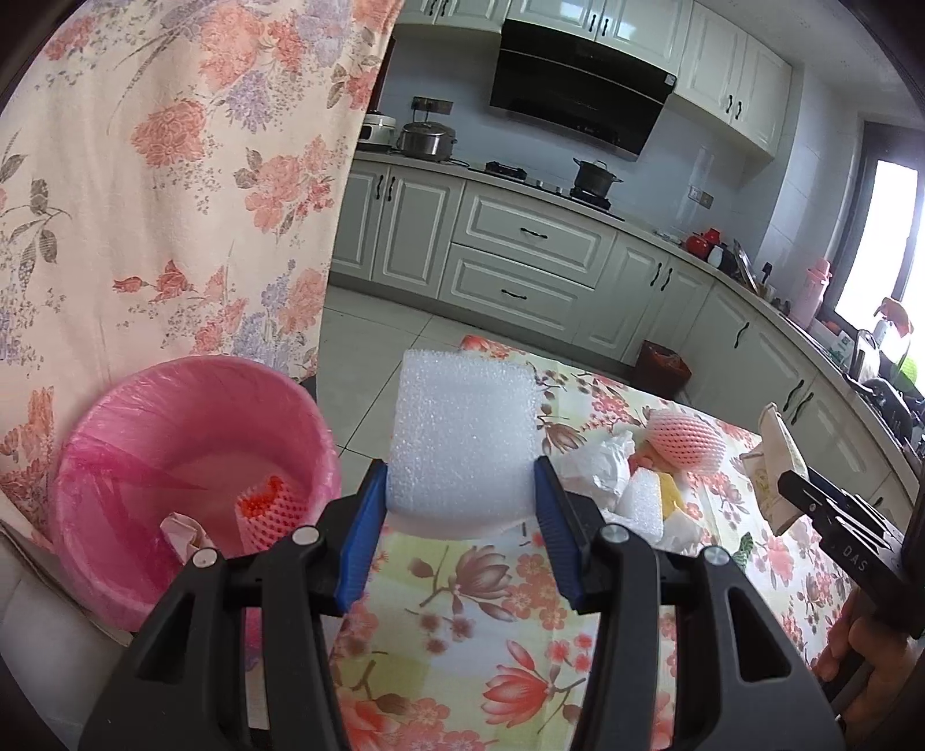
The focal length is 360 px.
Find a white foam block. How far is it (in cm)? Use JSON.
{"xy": [463, 452], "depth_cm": 11.8}
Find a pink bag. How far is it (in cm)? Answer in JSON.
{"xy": [191, 431], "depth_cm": 29.3}
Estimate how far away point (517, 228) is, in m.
1.560
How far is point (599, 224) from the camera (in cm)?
146.0
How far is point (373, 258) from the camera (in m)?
1.789
